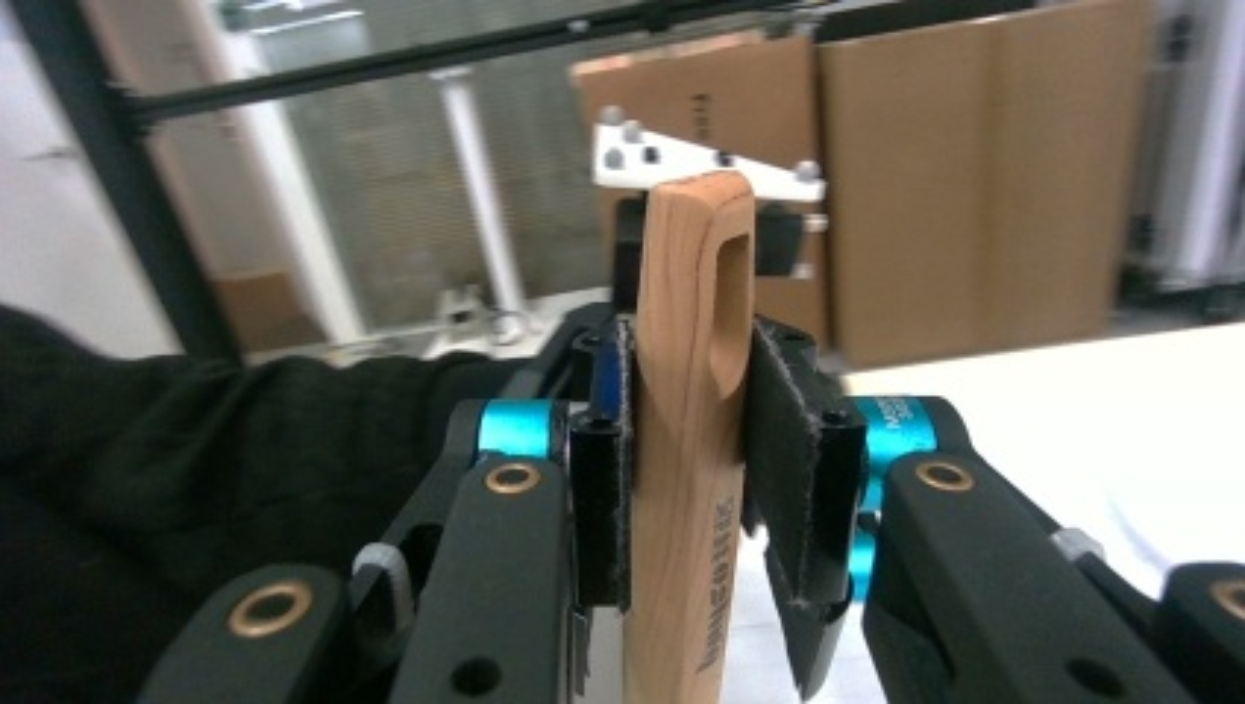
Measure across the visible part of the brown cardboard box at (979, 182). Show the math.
Actual size ≈ 74.4 cm
Edge pixels: (833, 192), (1129, 173)
Size in the image = √((1129 - 833)² + (192 - 173)²) = 297 px
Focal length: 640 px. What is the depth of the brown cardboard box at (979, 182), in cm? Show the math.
Distance = focal length · actual size / size in the image = 640 · 74.4 / 297 = 160.3 cm
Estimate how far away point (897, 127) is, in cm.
153.6
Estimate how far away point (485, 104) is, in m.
2.295
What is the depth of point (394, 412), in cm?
33.8
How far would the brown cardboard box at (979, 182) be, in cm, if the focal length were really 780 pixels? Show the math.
Distance = focal length · actual size / size in the image = 780 · 74.4 / 297 = 195.4 cm
